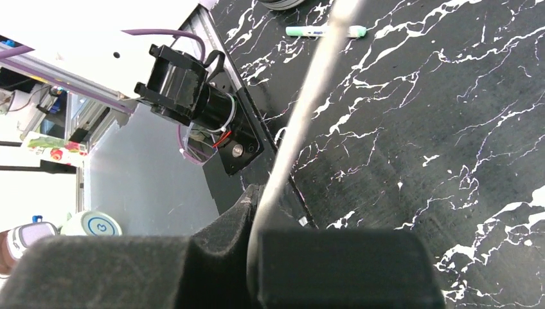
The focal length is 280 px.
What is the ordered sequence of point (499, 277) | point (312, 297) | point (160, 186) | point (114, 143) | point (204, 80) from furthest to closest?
1. point (114, 143)
2. point (160, 186)
3. point (204, 80)
4. point (499, 277)
5. point (312, 297)

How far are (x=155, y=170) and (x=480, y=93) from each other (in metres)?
0.51

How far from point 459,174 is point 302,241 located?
0.26 m

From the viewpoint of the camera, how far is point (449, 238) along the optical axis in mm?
232

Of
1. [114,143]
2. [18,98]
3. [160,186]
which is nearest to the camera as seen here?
[160,186]

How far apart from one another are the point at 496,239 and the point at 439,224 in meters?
0.04

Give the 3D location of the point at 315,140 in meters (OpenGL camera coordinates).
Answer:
(0.051, 0.021, -0.338)

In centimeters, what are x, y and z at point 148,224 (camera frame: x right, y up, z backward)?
(-22.8, -12.3, -50.5)

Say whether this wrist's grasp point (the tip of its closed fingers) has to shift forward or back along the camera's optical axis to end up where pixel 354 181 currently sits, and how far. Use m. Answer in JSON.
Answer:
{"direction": "forward", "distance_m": 0.145}

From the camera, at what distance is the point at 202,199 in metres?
0.43

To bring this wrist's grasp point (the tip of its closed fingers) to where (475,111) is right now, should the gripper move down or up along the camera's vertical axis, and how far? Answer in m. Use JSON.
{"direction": "up", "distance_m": 0.058}

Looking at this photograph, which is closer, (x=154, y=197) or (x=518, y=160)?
(x=518, y=160)

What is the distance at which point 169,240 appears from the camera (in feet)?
0.11

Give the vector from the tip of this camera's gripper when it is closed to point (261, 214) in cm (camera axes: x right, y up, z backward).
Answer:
(0.4, -0.2, 5.0)

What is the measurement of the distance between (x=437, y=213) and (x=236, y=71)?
36.4 centimetres

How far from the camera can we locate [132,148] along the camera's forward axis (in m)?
0.62

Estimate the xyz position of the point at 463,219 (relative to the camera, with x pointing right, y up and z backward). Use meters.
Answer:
(0.159, -0.052, -0.230)

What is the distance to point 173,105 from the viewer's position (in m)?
0.33

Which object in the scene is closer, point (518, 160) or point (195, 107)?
point (518, 160)

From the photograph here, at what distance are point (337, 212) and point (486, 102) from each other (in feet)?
0.56

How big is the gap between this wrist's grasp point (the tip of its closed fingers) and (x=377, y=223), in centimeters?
16.9

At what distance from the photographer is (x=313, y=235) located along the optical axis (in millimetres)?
34

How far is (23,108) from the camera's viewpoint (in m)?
1.04

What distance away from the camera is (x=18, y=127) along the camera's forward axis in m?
1.06

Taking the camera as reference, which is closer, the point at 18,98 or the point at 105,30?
the point at 105,30

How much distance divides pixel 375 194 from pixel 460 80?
134 mm

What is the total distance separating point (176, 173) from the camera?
0.49 m
